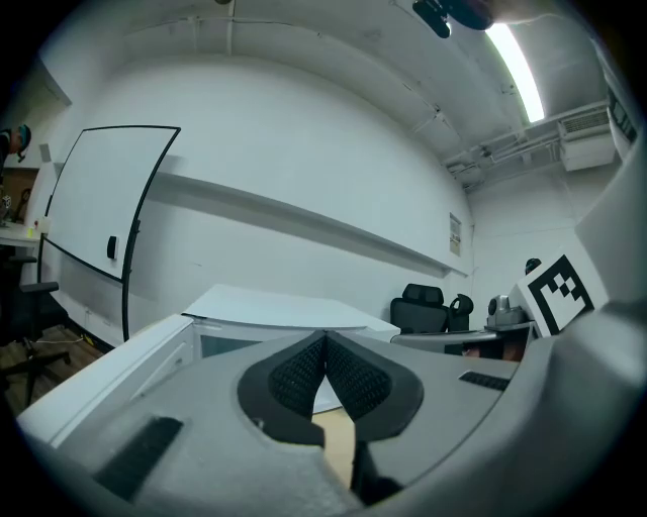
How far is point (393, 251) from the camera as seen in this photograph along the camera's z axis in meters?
1.354

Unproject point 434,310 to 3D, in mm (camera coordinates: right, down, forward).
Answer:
(867, 424, 1007)

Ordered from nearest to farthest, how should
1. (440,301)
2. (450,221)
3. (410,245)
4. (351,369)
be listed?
1. (351,369)
2. (440,301)
3. (410,245)
4. (450,221)

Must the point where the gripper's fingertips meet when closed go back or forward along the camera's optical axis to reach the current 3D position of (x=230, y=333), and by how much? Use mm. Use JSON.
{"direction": "forward", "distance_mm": 88}

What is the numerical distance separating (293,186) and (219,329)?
0.883 m

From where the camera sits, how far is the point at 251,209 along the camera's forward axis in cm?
91.4

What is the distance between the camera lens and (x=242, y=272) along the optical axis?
34.81 inches

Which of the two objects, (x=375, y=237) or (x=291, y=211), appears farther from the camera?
(x=375, y=237)

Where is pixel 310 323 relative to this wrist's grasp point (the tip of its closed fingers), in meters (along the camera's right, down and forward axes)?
(-0.032, 0.073, 0.162)

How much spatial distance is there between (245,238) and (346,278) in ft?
2.513

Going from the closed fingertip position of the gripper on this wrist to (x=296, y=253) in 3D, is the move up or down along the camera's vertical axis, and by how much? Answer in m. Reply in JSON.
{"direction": "up", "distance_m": 0.072}

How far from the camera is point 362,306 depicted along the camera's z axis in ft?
3.916

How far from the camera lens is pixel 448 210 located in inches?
65.51

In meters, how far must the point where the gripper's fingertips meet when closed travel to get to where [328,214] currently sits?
0.914

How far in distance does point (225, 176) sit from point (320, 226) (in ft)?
2.284

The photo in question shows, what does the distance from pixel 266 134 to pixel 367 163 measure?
0.806 metres

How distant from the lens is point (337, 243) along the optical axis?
1132mm

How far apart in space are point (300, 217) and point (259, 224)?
282 mm

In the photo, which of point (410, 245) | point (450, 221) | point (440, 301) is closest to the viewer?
point (440, 301)

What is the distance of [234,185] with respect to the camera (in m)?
0.752

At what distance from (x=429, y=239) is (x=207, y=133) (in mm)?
2080

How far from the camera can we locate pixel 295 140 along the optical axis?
897 mm

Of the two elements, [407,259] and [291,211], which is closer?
[291,211]

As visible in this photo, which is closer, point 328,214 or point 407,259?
point 328,214

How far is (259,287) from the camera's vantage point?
0.920 m

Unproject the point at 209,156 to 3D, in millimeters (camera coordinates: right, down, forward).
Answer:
(-684, -608, 689)

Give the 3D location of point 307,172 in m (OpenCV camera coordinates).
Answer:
(-0.104, -0.557, 0.922)
